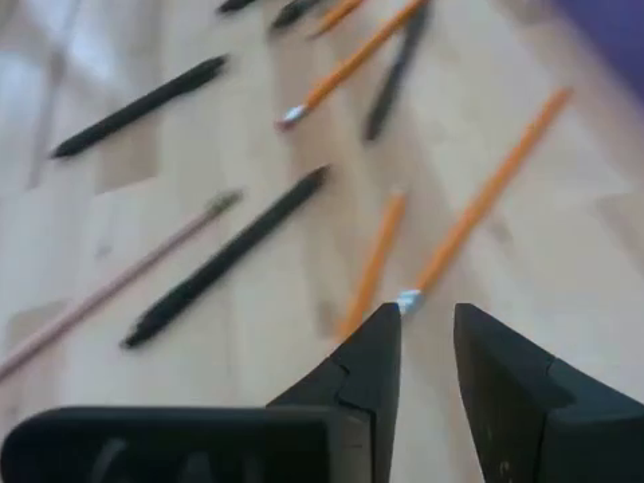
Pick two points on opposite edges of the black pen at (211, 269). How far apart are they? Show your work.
Actual span ≈ 14.5 cm
Endpoints: (124, 347), (327, 167)
Apparent span = √((327 - 124)² + (347 - 167)²) = 271 px
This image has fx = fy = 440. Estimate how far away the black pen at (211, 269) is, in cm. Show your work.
Depth = focal length × actual span / apparent span = 440 × 14.5 / 271 = 23.5 cm
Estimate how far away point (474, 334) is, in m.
0.086
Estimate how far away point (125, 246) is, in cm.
26.2
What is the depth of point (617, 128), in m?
0.246
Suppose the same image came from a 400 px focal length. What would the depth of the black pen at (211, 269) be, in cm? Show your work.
Depth = focal length × actual span / apparent span = 400 × 14.5 / 271 = 21.4 cm
